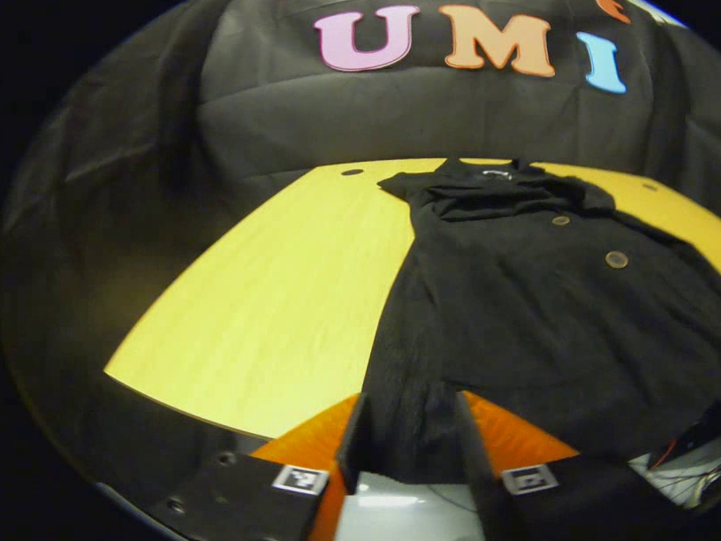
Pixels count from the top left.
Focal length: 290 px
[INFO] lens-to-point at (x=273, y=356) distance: 18.4 centimetres
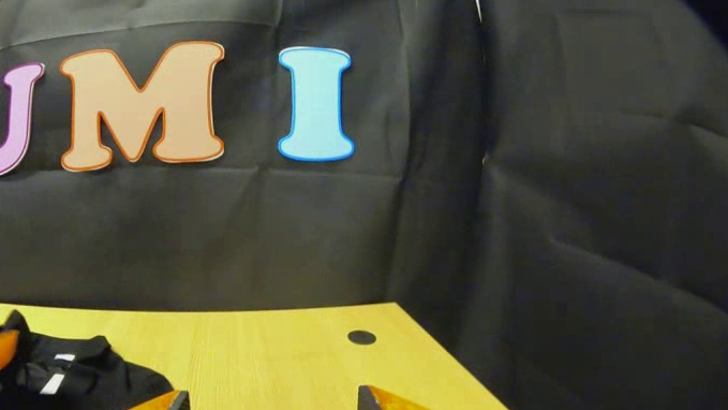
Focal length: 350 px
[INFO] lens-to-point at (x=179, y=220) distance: 65.4 centimetres
